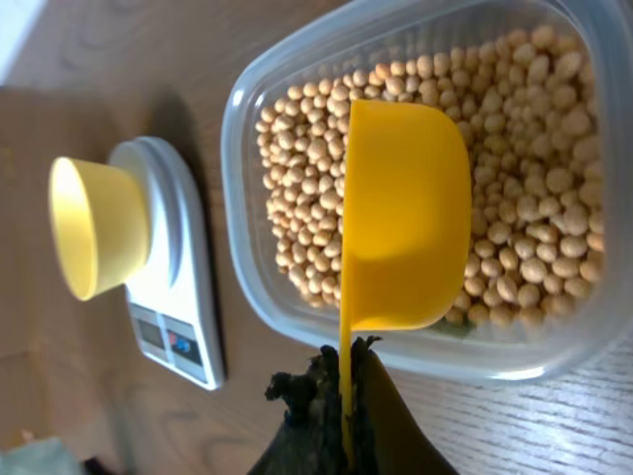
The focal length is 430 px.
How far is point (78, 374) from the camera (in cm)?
74.0
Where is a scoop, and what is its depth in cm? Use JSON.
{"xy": [387, 297], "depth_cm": 10.7}
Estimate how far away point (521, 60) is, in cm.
12.6
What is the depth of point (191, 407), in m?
0.43
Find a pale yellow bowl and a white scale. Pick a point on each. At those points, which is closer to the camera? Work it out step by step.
Pale yellow bowl: pixel (96, 198), depth: about 31.6 cm
White scale: pixel (170, 292), depth: about 37.0 cm
Depths: 31.6 < 37.0
Closer: pale yellow bowl
